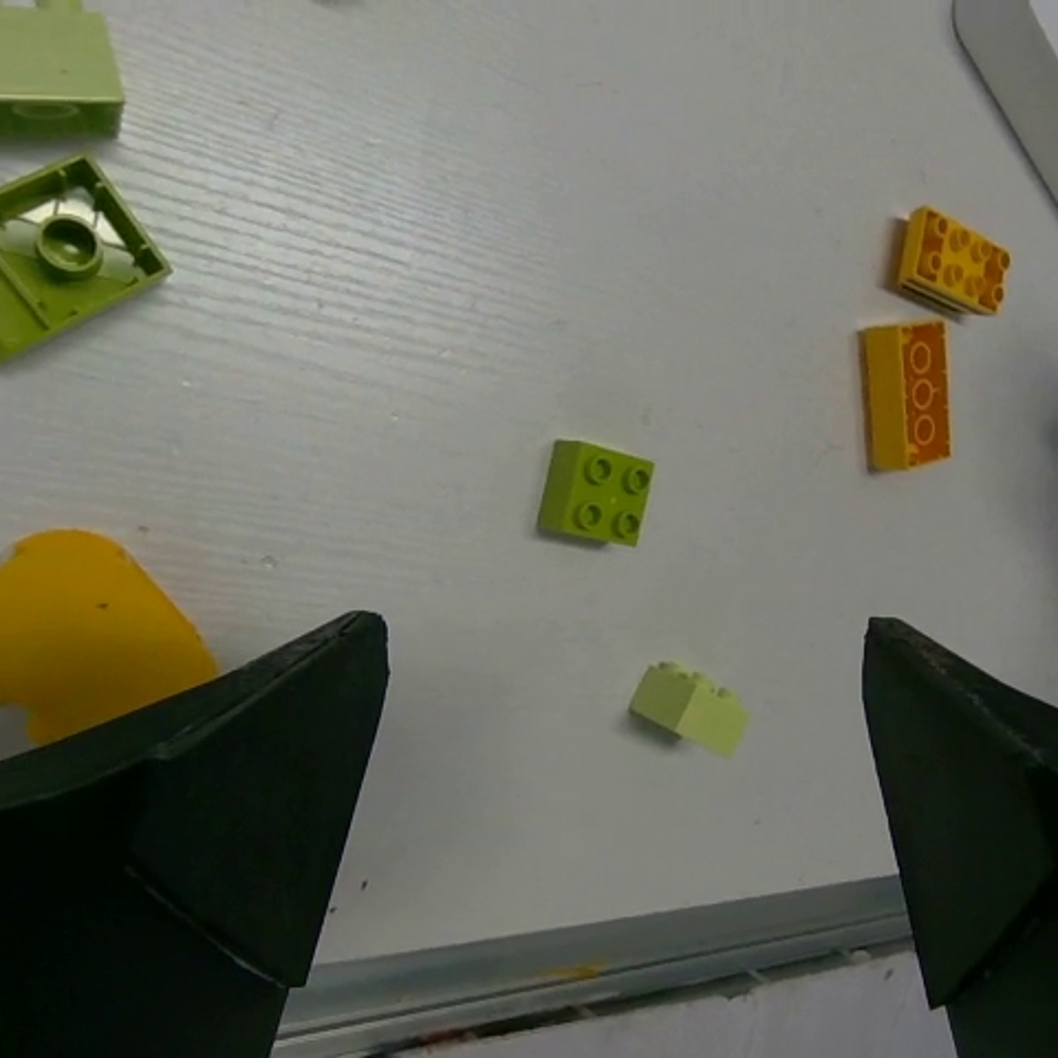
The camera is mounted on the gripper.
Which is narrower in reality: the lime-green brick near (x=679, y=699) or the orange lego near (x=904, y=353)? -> The lime-green brick
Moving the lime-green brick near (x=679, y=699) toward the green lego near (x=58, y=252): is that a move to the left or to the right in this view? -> Left
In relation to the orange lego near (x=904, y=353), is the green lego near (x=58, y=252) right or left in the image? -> Left
